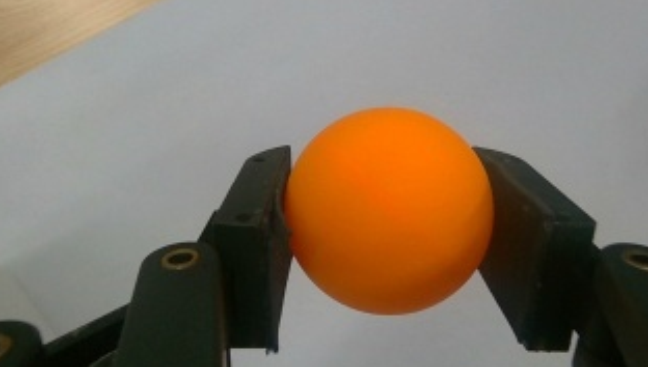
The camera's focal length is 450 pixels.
In three-dimensional space, how far apart are the ball @ 389,222 and the spot at pixel 644,71?
[1] 71.6 cm [2] 8.5 cm [3] 35.2 cm [4] 17.3 cm
Answer: 3
In three-dimensional space, how far apart are the spot at pixel 82,287 and the spot at pixel 154,195?
[1] 5.8 cm [2] 8.7 cm [3] 3.8 cm
Answer: 1
In three-dimensional space, how far apart are the spot at pixel 109,9 and the spot at pixel 34,5?
[1] 9.0 cm [2] 5.1 cm
Answer: 2
